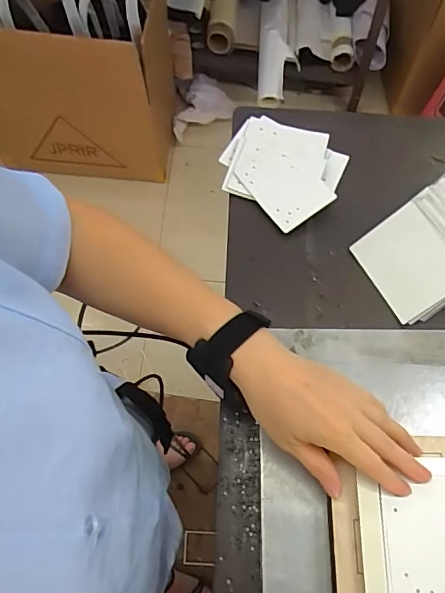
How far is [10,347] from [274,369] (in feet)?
0.615

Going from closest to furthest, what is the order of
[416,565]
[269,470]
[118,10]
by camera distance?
1. [416,565]
2. [269,470]
3. [118,10]

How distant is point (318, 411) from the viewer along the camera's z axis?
13.75 inches

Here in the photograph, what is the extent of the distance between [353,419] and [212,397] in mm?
1024

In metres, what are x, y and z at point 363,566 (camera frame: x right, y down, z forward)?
(0.114, 0.217, 0.339)

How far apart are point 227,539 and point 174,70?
1793 mm

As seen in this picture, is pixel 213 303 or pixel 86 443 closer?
pixel 86 443

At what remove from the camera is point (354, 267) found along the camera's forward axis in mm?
522

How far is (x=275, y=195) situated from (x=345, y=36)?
1.436m

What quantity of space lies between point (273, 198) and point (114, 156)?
129.8cm

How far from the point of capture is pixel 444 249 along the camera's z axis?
0.477m

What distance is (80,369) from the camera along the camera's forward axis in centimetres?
30.3

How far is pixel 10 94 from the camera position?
1.554m

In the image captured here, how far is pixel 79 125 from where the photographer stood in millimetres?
1631

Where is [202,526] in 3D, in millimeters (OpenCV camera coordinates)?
(-53, 631, 1200)

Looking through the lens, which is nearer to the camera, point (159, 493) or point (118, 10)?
point (159, 493)

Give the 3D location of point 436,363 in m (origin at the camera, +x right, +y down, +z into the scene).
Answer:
(0.214, 0.068, 0.439)

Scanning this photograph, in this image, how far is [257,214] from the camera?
1.835 ft

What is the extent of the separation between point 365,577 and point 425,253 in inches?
12.79

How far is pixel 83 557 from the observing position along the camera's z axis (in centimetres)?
26.5

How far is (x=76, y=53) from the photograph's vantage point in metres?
1.403

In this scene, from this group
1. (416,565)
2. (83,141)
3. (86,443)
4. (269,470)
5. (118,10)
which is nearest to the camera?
(86,443)

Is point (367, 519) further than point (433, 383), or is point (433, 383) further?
point (433, 383)
